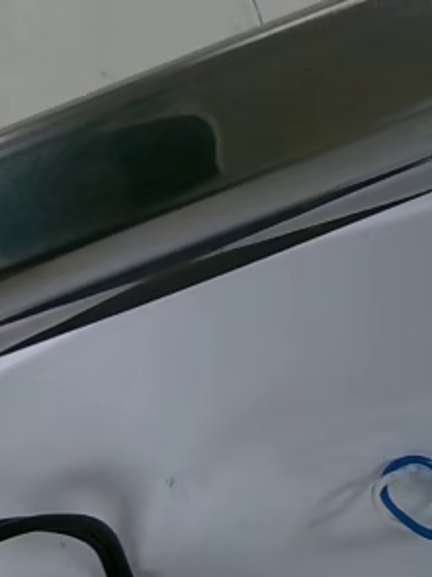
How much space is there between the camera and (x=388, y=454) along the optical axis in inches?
4.26

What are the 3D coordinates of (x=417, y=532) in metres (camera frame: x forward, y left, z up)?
(0.110, -0.028, -0.035)

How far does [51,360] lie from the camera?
0.100m

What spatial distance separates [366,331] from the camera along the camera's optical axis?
0.106 m

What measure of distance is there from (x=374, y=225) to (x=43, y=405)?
1.96 inches

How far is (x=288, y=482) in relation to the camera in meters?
0.106

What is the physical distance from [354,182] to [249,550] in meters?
0.053

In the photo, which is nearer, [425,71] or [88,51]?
[425,71]

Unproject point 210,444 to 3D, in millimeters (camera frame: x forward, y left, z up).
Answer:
(104, 1, -21)

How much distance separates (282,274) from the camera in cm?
10.4

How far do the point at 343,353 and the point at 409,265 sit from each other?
0.015m

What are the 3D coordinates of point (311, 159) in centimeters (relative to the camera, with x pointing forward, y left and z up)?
(7.6, -0.9, 1.2)

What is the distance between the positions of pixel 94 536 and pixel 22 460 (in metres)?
0.014

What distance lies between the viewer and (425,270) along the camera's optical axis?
4.20 inches

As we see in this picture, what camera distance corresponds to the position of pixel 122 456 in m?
0.103

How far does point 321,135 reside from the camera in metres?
0.075

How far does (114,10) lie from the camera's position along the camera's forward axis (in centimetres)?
9.9

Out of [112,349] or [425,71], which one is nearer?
[425,71]
